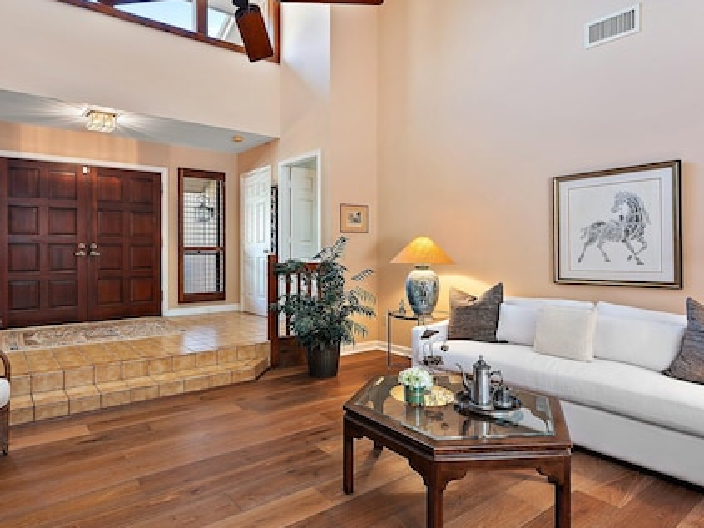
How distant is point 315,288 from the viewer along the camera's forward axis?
4.60 metres

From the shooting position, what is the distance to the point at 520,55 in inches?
161

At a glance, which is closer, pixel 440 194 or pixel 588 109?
pixel 588 109

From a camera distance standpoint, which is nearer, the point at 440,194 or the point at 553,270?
the point at 553,270

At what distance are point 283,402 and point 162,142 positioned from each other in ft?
12.4

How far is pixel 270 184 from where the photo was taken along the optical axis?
18.6 ft

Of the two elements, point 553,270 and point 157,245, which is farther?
point 157,245

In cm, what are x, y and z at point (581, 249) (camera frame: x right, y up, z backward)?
(181, 13, -380)

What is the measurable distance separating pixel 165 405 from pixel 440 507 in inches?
92.2

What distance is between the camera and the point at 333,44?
4.79 metres

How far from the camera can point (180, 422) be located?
3060 millimetres

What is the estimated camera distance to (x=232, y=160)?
20.5 feet

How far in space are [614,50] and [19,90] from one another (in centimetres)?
486

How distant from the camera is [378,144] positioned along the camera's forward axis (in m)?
5.23

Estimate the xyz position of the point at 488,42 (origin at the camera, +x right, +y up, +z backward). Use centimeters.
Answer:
(126, 209, -430)

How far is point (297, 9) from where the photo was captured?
5.11 metres

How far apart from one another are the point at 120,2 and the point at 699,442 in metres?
3.91

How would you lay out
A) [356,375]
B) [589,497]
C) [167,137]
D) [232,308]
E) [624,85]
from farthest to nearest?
1. [232,308]
2. [167,137]
3. [356,375]
4. [624,85]
5. [589,497]

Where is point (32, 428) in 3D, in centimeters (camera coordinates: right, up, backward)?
(-216, -111, -285)

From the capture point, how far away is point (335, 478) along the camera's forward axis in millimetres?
2409

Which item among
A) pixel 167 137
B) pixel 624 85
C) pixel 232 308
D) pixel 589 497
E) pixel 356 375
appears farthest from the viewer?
pixel 232 308

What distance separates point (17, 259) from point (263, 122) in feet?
10.5

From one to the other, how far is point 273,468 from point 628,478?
190 cm
